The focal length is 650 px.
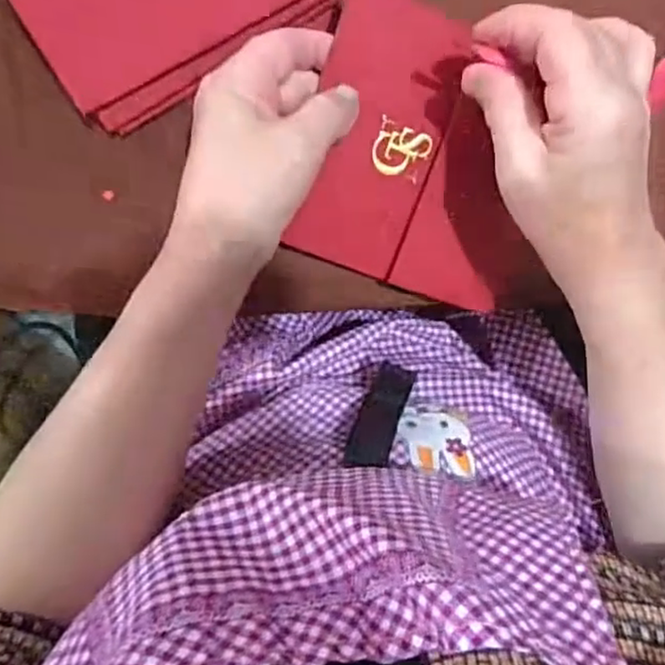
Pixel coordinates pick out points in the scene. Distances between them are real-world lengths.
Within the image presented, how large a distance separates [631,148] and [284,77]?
16.1cm

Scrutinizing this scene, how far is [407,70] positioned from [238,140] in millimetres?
104

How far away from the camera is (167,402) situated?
0.305 metres

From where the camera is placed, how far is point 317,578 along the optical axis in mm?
245

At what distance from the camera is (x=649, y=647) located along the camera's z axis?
22.4cm

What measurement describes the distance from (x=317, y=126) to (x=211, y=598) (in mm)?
200

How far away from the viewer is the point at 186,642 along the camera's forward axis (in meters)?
0.207

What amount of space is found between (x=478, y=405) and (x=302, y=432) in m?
0.121

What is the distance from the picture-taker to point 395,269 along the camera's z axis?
0.362 metres

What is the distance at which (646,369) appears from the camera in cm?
29.9

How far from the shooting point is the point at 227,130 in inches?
11.20

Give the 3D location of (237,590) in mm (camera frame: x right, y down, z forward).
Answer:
(-31, 90, 232)

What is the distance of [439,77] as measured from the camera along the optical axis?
0.329m

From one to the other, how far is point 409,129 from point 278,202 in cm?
9.4

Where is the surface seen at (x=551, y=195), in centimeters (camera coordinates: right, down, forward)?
(9.4, -5.9, 26.6)

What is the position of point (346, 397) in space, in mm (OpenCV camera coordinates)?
(11, 40, 400)

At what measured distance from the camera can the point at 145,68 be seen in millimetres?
344
